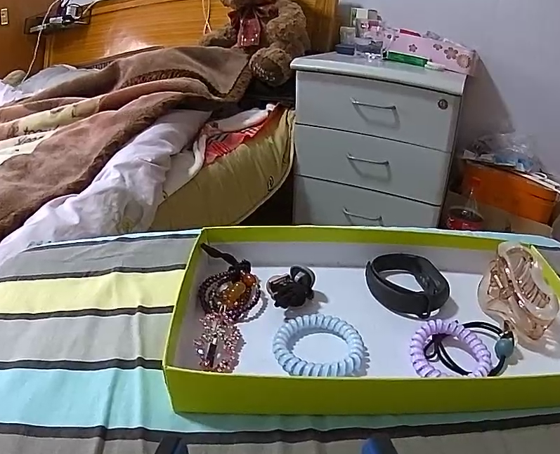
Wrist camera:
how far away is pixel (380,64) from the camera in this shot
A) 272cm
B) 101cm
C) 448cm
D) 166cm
B) 101cm
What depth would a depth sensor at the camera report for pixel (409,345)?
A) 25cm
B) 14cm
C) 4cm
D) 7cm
A) 25cm
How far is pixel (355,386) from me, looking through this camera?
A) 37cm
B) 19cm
B) 19cm
